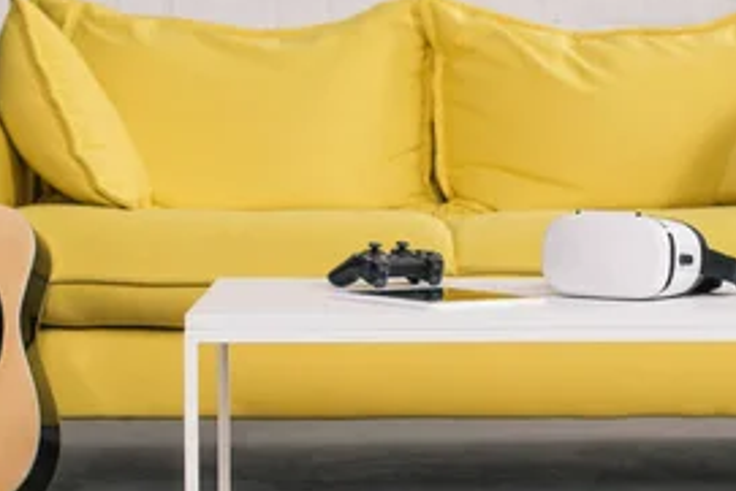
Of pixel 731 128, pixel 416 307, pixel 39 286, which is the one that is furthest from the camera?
pixel 731 128

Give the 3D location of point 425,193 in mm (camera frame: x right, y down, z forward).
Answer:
(114, -103, 3971)

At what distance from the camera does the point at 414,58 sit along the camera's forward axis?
3989 mm

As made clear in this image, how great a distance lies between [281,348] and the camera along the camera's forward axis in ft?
10.6

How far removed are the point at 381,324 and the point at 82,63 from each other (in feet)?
5.26

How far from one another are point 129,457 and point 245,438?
1.19 feet

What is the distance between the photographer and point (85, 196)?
11.5 feet

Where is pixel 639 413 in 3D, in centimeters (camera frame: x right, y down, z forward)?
(44, 27, 324)

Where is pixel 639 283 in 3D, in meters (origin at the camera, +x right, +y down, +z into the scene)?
(0.32, 0.04, 2.35)

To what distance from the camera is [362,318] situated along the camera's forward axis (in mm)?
2258

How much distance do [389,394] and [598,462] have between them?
66 cm

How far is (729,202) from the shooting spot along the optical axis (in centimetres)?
368

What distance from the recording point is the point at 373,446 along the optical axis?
3.96 m

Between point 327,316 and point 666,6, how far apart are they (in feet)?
9.73

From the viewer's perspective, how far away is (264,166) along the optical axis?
3.83 metres

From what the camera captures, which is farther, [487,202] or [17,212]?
[487,202]

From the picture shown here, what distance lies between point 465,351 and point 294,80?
904 millimetres

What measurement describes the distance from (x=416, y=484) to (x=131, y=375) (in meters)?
0.59

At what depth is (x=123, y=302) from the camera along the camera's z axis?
10.6 ft

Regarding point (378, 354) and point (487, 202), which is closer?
point (378, 354)

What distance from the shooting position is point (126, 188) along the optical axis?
352 cm

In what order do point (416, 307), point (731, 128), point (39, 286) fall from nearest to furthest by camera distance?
point (416, 307), point (39, 286), point (731, 128)

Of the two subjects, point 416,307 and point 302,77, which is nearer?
point 416,307
